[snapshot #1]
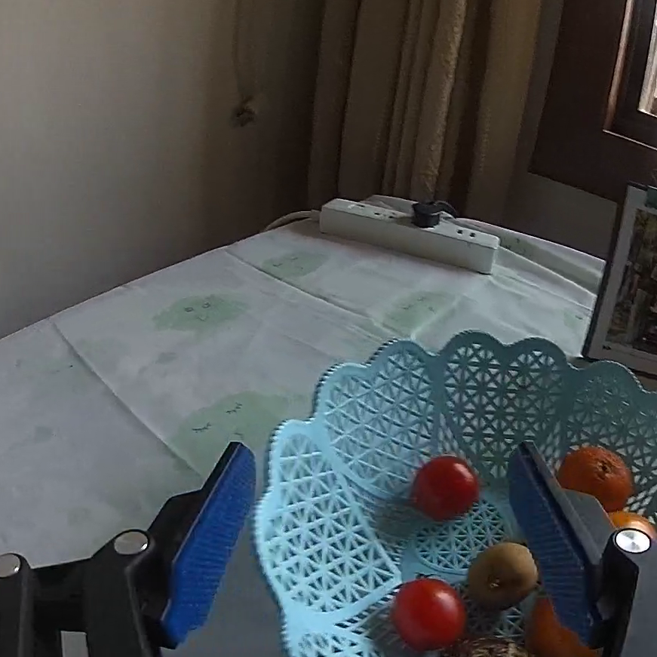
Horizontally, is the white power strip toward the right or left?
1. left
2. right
2. right

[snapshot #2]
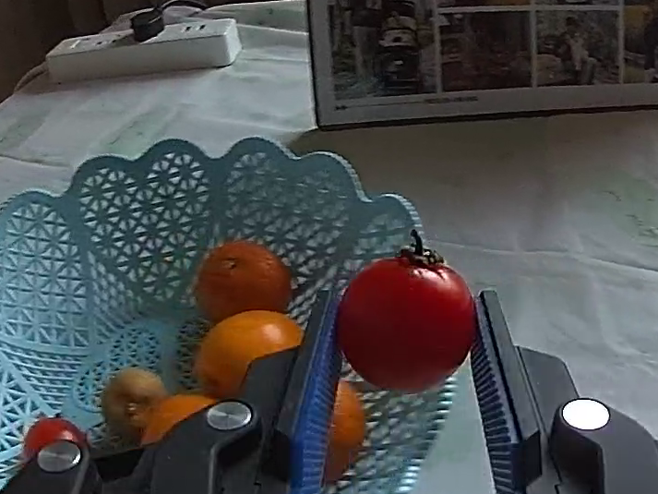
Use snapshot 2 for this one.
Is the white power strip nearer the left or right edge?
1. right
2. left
2. left

